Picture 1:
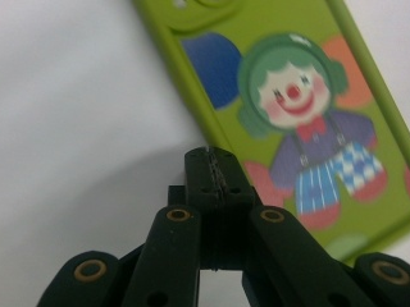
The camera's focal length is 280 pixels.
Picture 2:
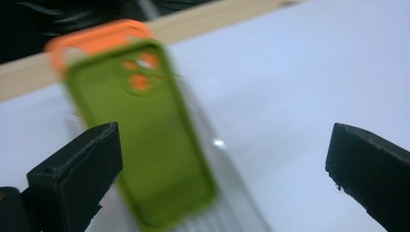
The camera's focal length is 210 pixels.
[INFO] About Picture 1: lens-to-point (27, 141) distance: 0.102 meters
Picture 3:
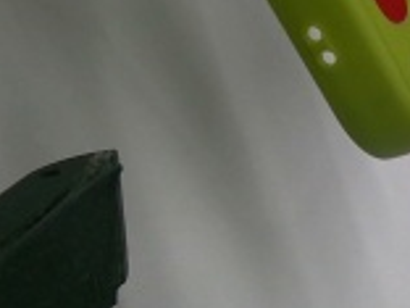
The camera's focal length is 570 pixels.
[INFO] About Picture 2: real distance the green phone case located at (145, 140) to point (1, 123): 0.201 meters
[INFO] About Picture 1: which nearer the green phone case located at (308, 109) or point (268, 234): point (268, 234)
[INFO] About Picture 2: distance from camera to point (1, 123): 0.247 meters
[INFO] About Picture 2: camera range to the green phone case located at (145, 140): 0.181 meters
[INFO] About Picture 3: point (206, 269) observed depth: 0.161 meters
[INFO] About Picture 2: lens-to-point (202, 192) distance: 0.205 meters
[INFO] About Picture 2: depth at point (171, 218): 0.195 meters
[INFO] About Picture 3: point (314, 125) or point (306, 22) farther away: point (314, 125)
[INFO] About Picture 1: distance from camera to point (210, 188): 0.078 meters
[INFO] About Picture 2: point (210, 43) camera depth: 0.316 meters
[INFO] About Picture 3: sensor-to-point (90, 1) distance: 0.166 meters
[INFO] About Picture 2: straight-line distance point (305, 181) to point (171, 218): 0.139 meters
